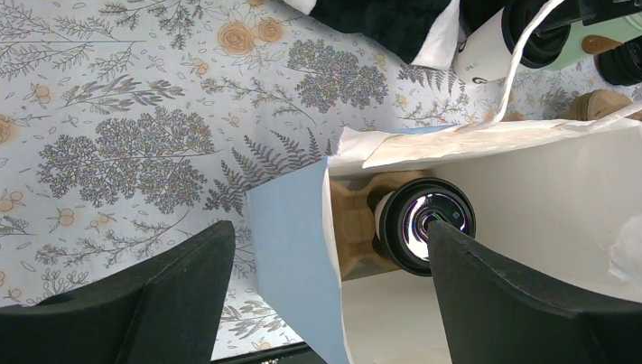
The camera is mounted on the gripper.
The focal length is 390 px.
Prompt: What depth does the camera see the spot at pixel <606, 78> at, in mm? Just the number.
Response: 633

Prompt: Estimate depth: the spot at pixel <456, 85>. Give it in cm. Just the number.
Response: 52.6

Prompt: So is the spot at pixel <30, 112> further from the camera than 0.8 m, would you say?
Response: No.

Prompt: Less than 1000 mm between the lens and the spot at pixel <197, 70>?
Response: Yes.

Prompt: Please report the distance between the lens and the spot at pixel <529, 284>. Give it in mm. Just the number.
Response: 82

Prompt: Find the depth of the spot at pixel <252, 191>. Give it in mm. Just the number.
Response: 391

